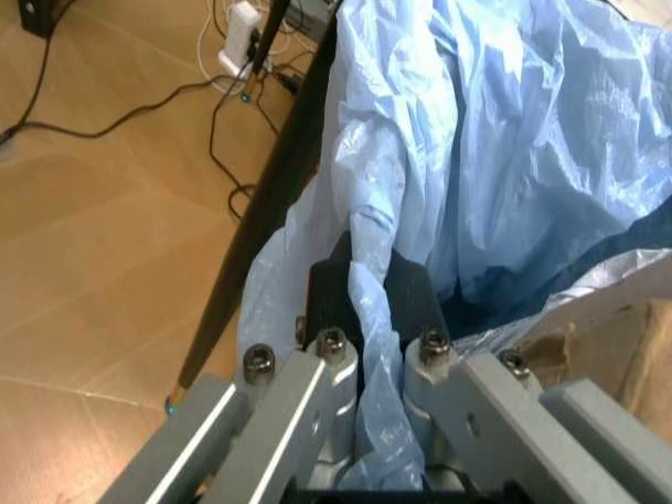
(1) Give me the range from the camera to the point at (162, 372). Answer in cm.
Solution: Around 70.2 cm.
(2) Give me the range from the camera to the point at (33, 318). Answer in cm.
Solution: Around 64.0 cm.
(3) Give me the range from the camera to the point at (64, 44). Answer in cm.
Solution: Around 90.7 cm.
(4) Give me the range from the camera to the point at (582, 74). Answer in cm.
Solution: Around 13.5 cm.
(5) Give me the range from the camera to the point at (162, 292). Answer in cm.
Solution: Around 76.6 cm.
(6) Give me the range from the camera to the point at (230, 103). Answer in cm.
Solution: Around 109.2 cm.
